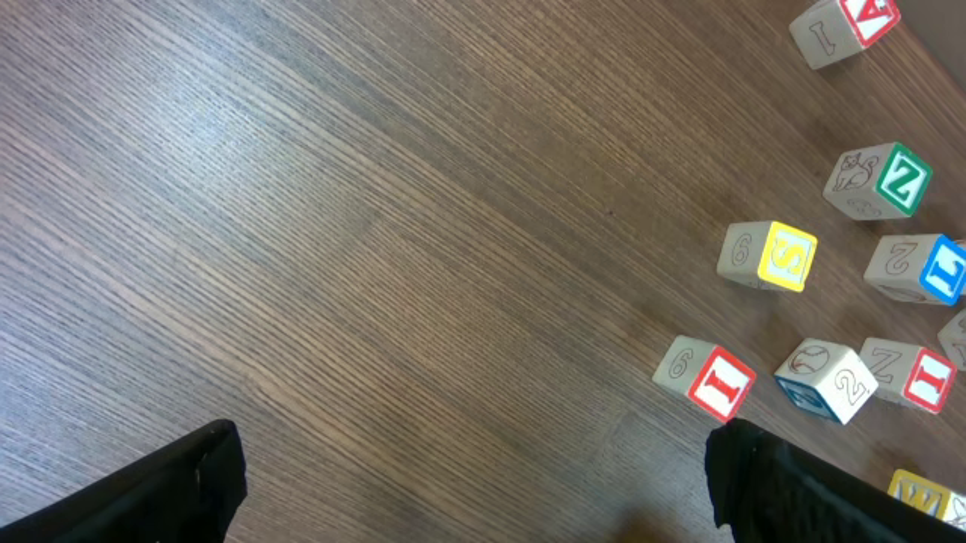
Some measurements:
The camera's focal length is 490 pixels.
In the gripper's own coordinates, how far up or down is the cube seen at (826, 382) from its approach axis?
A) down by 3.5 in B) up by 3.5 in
A) down by 3.5 in
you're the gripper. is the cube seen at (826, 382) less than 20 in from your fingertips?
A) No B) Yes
B) Yes
